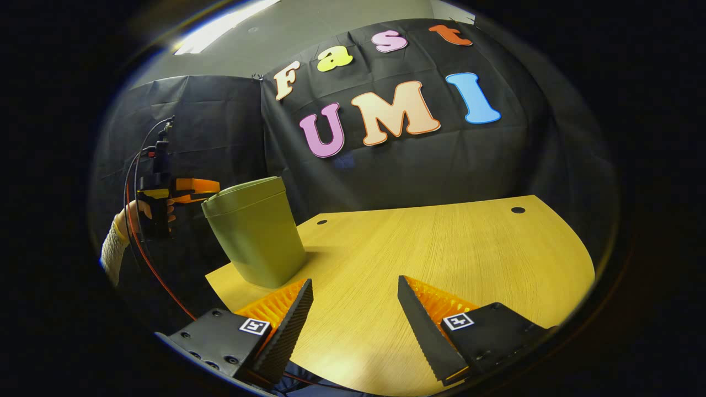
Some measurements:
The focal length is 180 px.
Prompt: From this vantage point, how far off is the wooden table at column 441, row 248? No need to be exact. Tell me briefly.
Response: 0.37 m, roughly.

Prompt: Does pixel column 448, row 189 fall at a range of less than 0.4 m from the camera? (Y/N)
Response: N

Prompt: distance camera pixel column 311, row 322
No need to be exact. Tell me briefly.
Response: Estimated at 0.24 m.

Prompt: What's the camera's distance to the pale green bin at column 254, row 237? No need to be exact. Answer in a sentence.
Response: I'd say 0.34 m.

